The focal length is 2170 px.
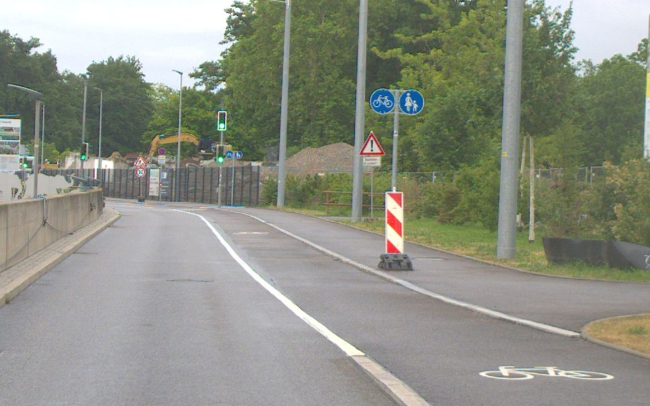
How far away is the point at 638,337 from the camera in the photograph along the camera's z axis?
20601 millimetres

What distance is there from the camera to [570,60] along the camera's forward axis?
5027 cm

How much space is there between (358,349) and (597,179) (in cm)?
3464

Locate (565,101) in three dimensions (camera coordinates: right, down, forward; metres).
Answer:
(5.52, -2.30, 50.21)

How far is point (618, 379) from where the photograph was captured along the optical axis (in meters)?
16.2

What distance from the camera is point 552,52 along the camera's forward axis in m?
50.1

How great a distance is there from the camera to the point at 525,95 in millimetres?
50052

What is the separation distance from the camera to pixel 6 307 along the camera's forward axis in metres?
23.3

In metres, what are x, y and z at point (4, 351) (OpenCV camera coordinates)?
(-2.77, 1.28, 18.70)

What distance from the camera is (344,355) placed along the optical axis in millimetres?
18712

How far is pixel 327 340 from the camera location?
791 inches

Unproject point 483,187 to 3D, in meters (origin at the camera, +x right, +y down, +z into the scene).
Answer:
(4.72, -0.45, 65.32)

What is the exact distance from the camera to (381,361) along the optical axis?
17.9 meters
